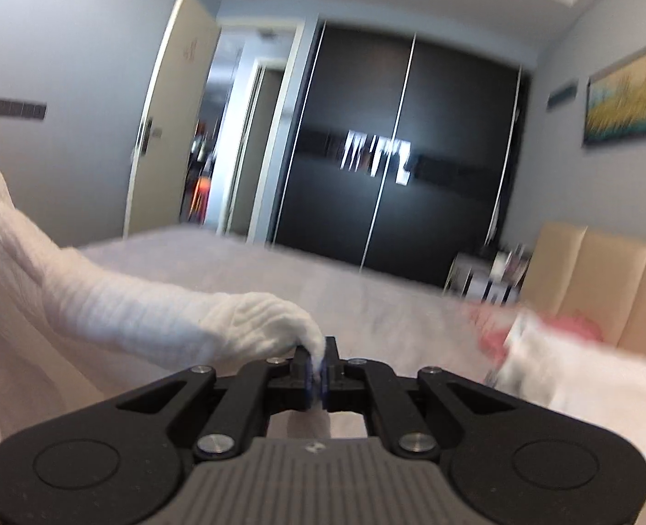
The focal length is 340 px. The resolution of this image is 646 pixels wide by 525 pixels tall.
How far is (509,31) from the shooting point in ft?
6.27

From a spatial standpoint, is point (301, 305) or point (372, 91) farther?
point (372, 91)

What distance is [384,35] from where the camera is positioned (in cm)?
236.8

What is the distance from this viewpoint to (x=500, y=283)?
5.911 ft

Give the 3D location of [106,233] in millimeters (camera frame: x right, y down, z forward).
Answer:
(-1526, -203, 2076)

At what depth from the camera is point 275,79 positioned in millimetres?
3887

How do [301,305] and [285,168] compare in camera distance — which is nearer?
[301,305]

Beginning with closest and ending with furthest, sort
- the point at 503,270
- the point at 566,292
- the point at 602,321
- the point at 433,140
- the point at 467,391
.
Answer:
the point at 467,391, the point at 602,321, the point at 566,292, the point at 503,270, the point at 433,140

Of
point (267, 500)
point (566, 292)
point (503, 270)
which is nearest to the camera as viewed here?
point (267, 500)

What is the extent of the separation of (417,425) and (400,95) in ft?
9.24

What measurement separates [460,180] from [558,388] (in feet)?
8.12

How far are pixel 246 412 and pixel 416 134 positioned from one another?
2.74 meters

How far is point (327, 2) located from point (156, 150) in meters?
1.89

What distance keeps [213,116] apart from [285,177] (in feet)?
6.88

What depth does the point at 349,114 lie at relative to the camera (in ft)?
8.45

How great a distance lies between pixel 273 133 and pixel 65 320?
2.74 meters

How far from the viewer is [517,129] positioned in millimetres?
2309

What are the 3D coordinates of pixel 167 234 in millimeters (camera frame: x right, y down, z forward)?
(-786, -141, 1613)

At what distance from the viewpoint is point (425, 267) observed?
2621 mm

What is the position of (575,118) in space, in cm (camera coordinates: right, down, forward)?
(148.2, -84.2, 147.7)

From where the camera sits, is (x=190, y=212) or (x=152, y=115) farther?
(x=190, y=212)

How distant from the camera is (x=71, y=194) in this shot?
1671mm

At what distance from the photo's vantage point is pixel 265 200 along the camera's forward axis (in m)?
2.78
